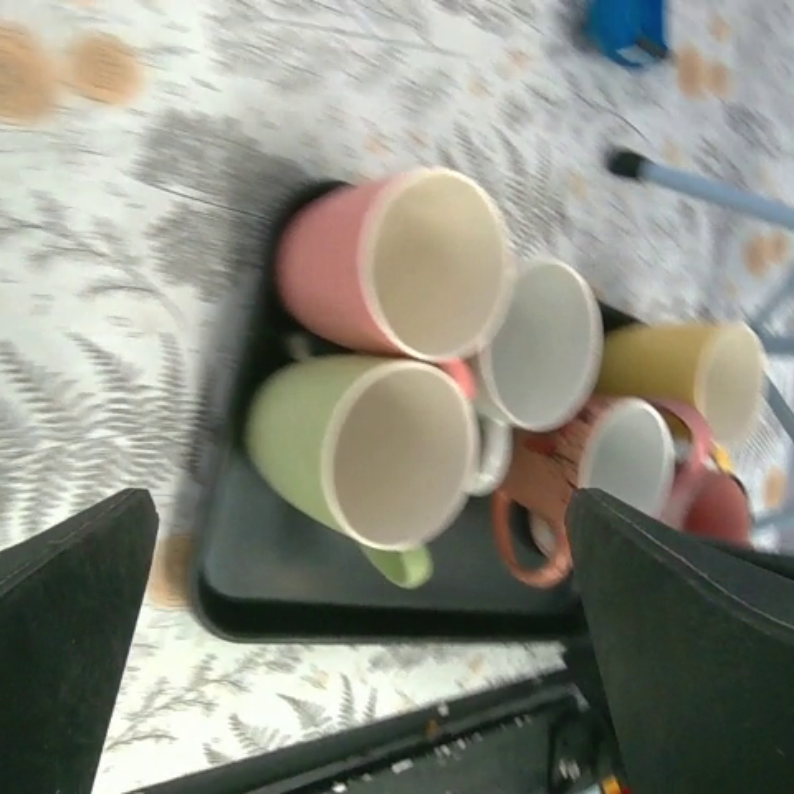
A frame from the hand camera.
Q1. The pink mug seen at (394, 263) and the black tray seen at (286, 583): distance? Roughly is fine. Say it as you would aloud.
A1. Eighteen centimetres

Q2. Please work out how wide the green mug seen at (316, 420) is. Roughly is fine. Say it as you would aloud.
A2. Eleven centimetres

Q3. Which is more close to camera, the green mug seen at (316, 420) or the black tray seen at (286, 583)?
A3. The green mug

